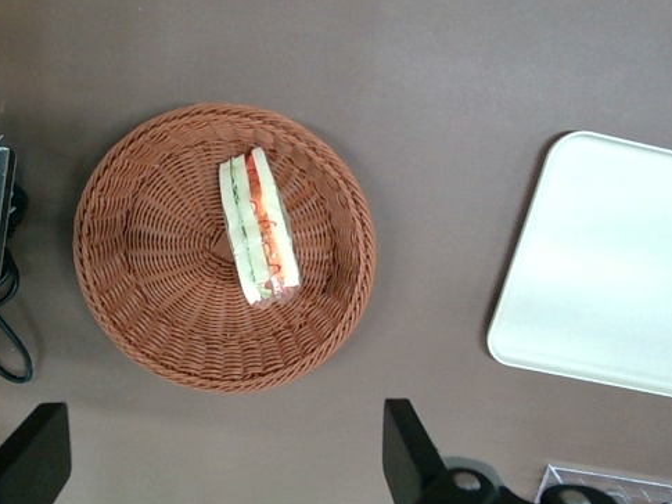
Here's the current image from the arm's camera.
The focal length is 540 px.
### Estimate the camera's range to the basket near (148, 263). (in mm) Reply in plain English.
Maybe 558 mm.

### Estimate the camera's range to the spot at pixel (611, 320). (in mm) Reply in plain English.
Maybe 619 mm.

### Estimate the camera's range to the spot at pixel (104, 201). (in mm) Reply in plain English.
Maybe 504 mm.

